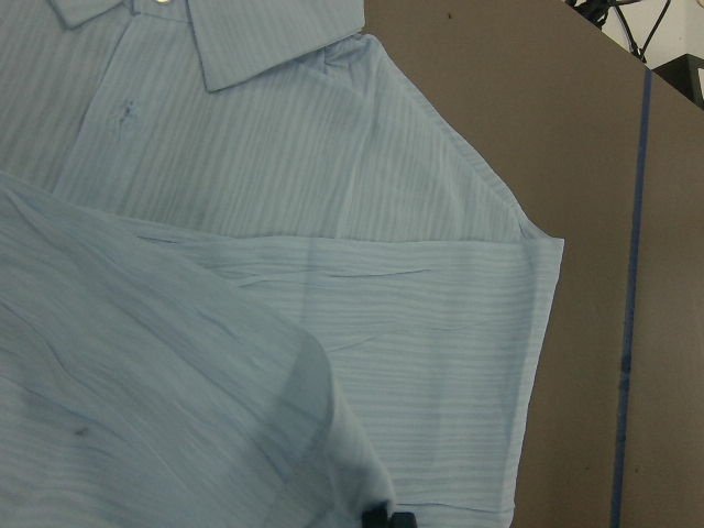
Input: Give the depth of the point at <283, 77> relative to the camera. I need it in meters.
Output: 0.275
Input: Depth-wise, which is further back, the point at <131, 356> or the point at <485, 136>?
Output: point at <485, 136>
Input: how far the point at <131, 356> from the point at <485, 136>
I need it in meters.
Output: 0.258
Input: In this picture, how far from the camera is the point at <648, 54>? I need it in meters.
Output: 0.651
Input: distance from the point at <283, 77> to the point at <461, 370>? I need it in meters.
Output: 0.194
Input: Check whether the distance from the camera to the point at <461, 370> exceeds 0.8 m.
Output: no
